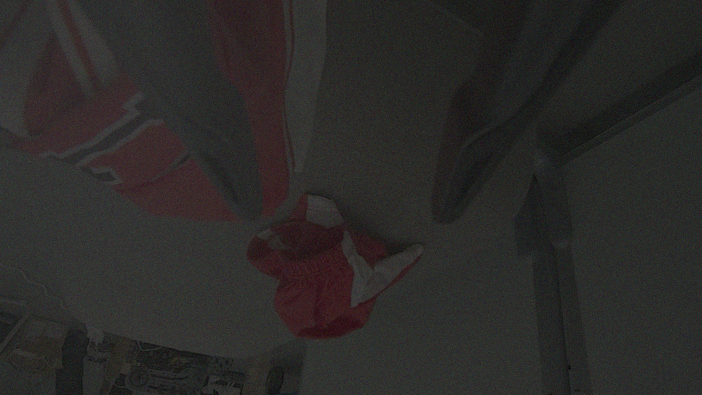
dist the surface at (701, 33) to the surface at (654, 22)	7 centimetres
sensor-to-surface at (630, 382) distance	51 centimetres
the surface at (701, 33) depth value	59 centimetres
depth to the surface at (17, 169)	112 centimetres
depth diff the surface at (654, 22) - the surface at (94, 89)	44 centimetres
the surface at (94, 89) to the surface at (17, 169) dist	126 centimetres
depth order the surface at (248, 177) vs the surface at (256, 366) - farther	The surface at (256, 366)
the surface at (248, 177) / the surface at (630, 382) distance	61 centimetres
